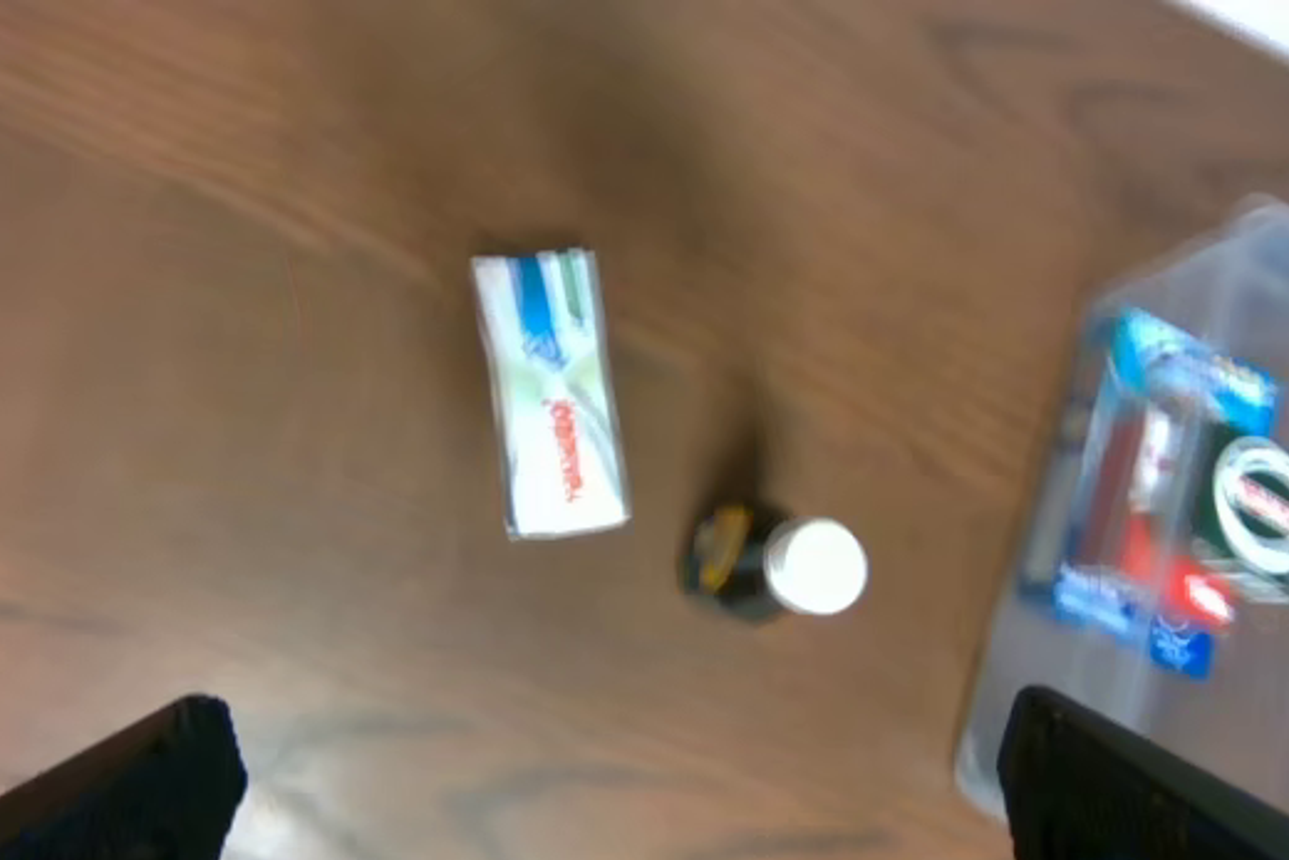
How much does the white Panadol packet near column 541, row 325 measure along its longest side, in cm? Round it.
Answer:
about 12cm
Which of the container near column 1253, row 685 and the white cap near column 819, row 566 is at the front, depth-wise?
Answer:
the white cap
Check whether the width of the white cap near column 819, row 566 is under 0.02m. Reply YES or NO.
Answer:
NO
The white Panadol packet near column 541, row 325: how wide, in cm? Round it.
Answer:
about 5cm
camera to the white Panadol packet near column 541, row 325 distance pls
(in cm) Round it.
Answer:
about 35cm
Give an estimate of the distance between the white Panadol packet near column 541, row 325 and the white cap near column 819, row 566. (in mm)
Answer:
about 156mm
